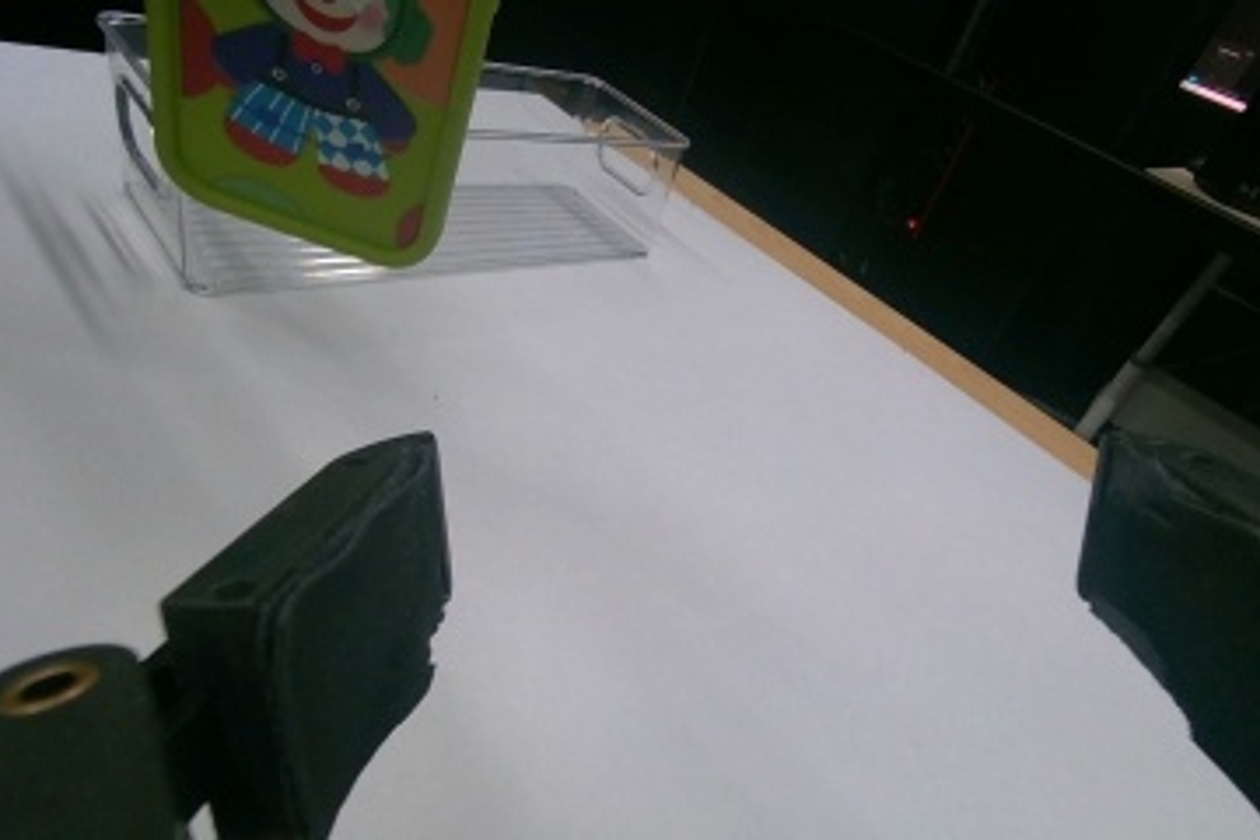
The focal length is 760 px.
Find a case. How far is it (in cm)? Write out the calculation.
Pixel: (316, 120)
Edges: (155, 133), (463, 133)
Size in the image = 463 - 155 = 308 px
Physical size ≈ 7.9 cm
Depth = focal length × physical size / size in the image = 760 × 7.9 / 308 = 19.5 cm
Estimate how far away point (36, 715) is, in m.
0.052
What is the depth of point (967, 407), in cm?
45.3
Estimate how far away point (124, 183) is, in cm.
34.6
